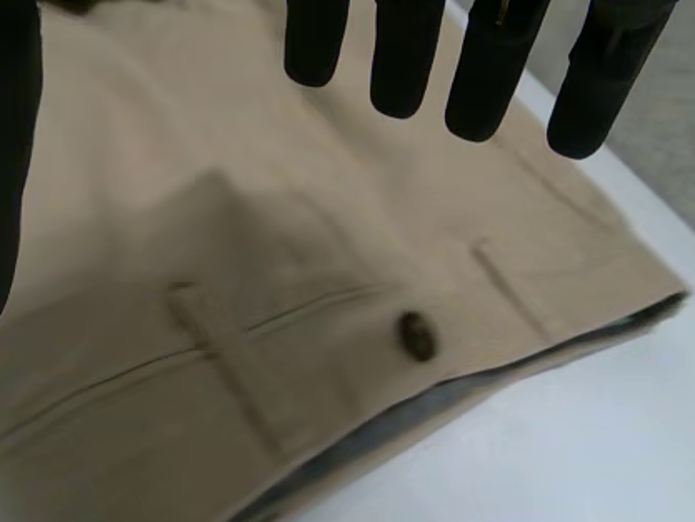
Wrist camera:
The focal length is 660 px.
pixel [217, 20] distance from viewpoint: 0.30 m
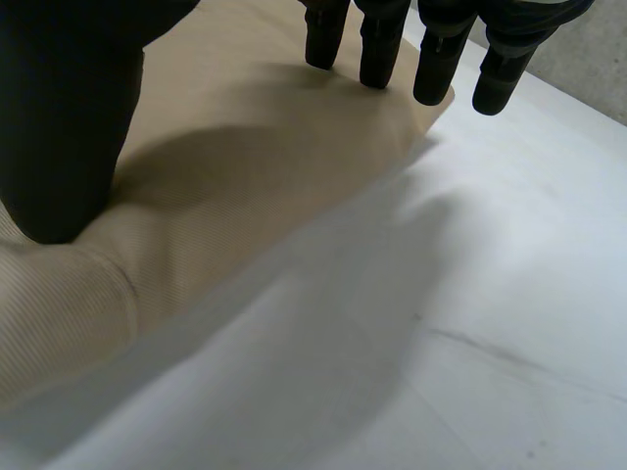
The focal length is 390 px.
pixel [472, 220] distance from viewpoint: 0.19 m
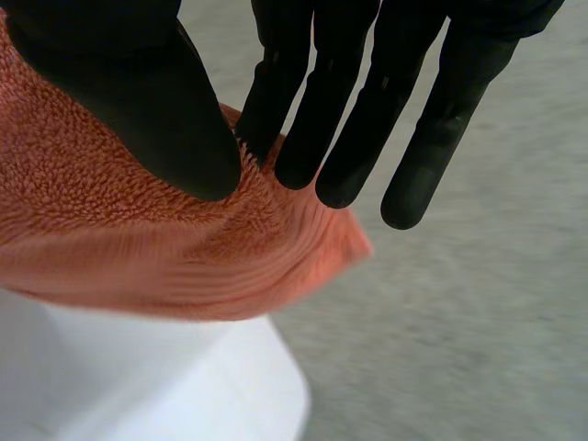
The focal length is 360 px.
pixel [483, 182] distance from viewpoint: 0.51 m
